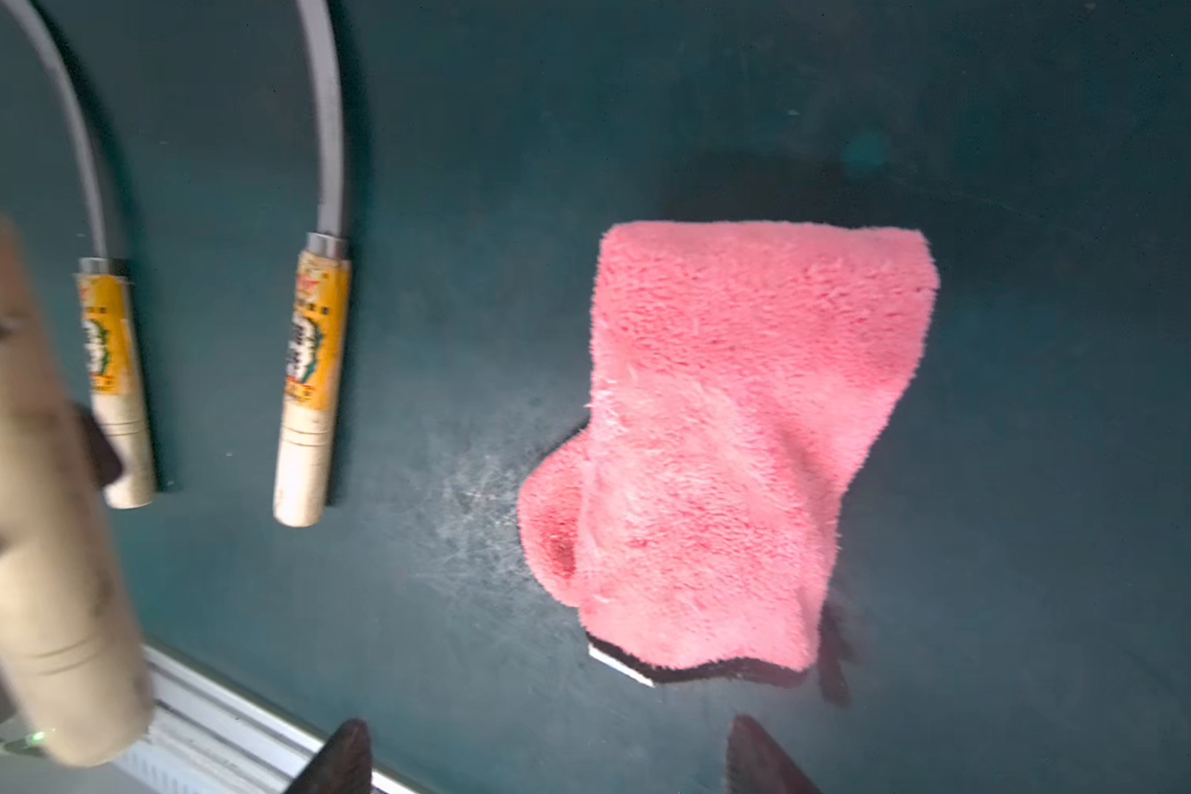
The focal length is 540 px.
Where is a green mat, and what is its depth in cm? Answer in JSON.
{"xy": [1081, 312], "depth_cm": 16.4}
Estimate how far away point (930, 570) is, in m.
0.20
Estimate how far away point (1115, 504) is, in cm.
17.1
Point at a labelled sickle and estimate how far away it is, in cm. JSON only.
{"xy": [312, 353], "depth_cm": 24.7}
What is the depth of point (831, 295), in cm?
13.6
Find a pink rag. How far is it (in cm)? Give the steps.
Location: (733, 445)
Opposite edges: (638, 678), (786, 223)
Span in the image = √((786 - 638)² + (678 - 223)²) = 478 px
True span ≈ 14.2 cm
Distance = focal length × true span / span in the image = 540 × 14.2 / 478 = 16.0 cm
